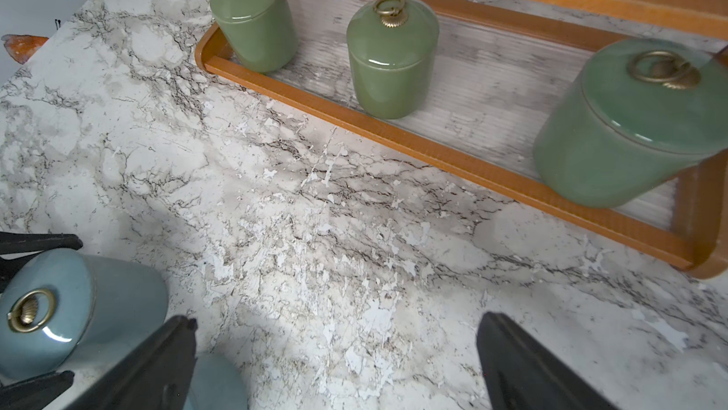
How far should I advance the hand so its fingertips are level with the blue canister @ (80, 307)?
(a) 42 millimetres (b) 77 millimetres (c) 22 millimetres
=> b
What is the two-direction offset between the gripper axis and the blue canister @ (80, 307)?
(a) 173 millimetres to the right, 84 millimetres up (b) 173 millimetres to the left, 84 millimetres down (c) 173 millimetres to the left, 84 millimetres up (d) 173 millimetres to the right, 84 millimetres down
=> b
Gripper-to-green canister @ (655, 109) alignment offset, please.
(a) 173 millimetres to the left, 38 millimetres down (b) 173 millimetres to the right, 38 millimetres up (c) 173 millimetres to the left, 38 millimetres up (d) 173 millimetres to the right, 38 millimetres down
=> b
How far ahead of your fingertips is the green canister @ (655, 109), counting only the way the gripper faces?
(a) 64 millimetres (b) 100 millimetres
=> b
